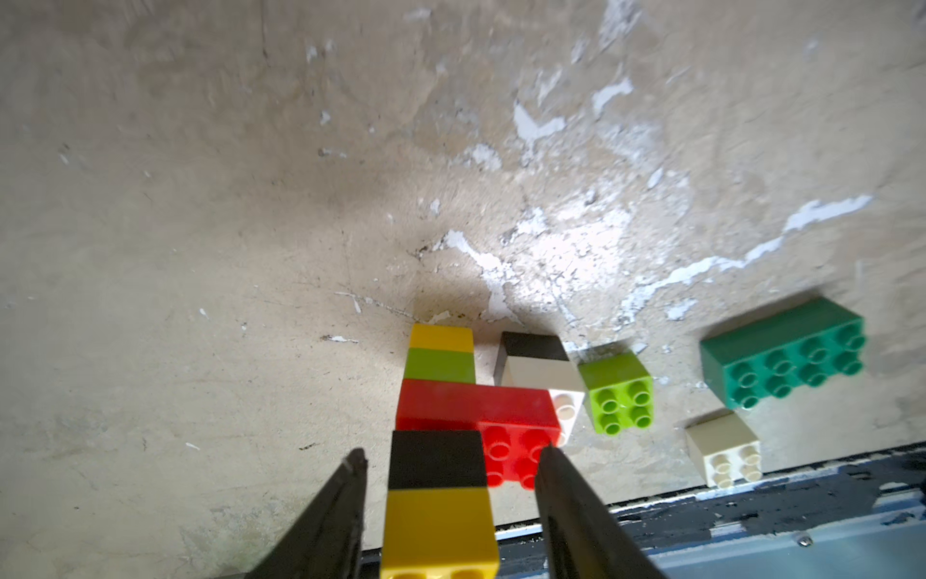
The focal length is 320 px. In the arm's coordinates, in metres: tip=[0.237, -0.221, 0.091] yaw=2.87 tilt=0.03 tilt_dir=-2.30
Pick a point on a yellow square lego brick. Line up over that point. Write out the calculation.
Yellow square lego brick: at (439, 535)
Spot straight below the gripper: (457, 315)
Error right in the picture ≈ -0.006 m
Error up in the picture ≈ -0.012 m
Picture right, in the arm's axes = (cos(yaw), sin(yaw)) = (cos(2.87), sin(2.87)) = (-0.963, 0.268)
Picture up, in the arm's axes = (-sin(yaw), cos(yaw)) = (-0.268, -0.963)
Move = error right × picture right + error up × picture up = -0.006 × (-0.963, 0.268) + (-0.012) × (-0.268, -0.963) = (0.009, 0.010) m
New position = tip + move = (0.237, -0.221) + (0.009, 0.010) = (0.246, -0.211) m
Distance to move = √(0.009² + 0.010²) = 0.013 m
Lined up before moving (within 0.02 m)? 0.013 < 0.02, so yes
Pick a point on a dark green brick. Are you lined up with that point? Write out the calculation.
Dark green brick: at (802, 346)
Spot straight below the gripper: (457, 315)
Error right in the picture ≈ 0.169 m
Error up in the picture ≈ -0.009 m
Picture right, in the arm's axes = (cos(yaw), sin(yaw)) = (cos(2.87), sin(2.87)) = (-0.963, 0.268)
Picture up, in the arm's axes = (-sin(yaw), cos(yaw)) = (-0.268, -0.963)
Move = error right × picture right + error up × picture up = 0.169 × (-0.963, 0.268) + (-0.009) × (-0.268, -0.963) = (-0.160, 0.054) m
New position = tip + move = (0.237, -0.221) + (-0.160, 0.054) = (0.077, -0.167) m
Distance to move = √((-0.160)² + 0.054²) = 0.169 m
Lined up (within 0.02 m)? 0.169 ≥ 0.02, so no
